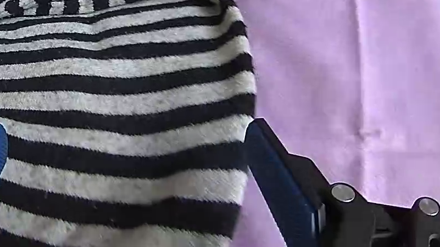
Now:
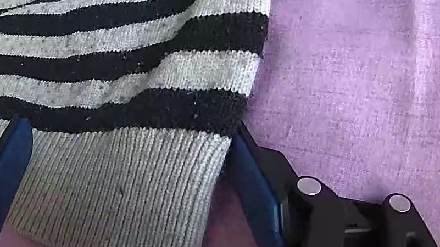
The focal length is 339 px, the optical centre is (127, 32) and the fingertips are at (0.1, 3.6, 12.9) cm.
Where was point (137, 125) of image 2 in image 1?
out of view
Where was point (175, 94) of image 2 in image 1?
out of view
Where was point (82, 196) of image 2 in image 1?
out of view
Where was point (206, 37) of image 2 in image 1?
[186, 218]
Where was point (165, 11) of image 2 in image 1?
[139, 172]
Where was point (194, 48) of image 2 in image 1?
[175, 226]
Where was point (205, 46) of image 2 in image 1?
[184, 226]
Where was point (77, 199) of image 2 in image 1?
out of view
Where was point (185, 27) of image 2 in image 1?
[165, 203]
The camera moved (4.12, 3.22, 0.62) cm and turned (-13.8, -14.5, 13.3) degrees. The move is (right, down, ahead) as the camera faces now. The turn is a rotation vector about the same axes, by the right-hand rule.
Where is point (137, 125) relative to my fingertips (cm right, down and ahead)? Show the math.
Match in image 1: out of view, so can't triangulate
Depth by eye ≈ 12.0 cm
Right of the camera = (x − centre x) × depth ÷ focal length = (137 − 127) × 12.0 ÷ 339 = 0.4 cm
Down from the camera = (y − centre y) × depth ÷ focal length = (125 − 32) × 12.0 ÷ 339 = 3.3 cm
Offset = (right, down, depth) − fingertips = (0.4, 3.3, 12.0) − (0.1, 3.6, 12.9) = (0.3, -0.3, -0.9) cm
Between the fingers? yes
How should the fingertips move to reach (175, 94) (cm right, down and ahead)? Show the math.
Match in image 1: out of view, so can't triangulate
Depth by eye ≈ 11.2 cm
Right of the camera = (x − centre x) × depth ÷ focal length = (175 − 127) × 11.2 ÷ 339 = 1.6 cm
Down from the camera = (y − centre y) × depth ÷ focal length = (94 − 32) × 11.2 ÷ 339 = 2.0 cm
Offset = (right, down, depth) − fingertips = (1.6, 2.0, 11.2) − (0.1, 3.6, 12.9) = (1.5, -1.6, -1.7) cm
Between the fingers? no
